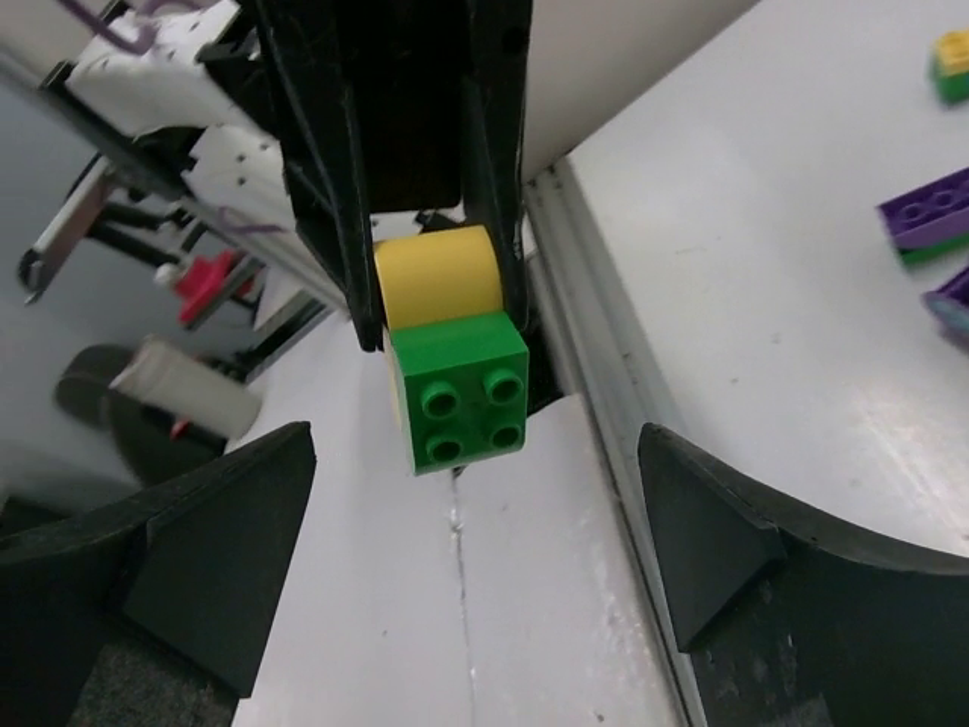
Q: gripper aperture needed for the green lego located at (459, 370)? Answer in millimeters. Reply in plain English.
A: The green lego located at (459, 370): about 31 mm.
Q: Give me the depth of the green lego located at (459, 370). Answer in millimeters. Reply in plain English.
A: 141 mm, roughly.
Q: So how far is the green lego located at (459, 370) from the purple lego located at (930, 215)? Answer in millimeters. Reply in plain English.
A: The distance is about 356 mm.
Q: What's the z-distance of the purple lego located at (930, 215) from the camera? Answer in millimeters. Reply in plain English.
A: Close to 355 mm.
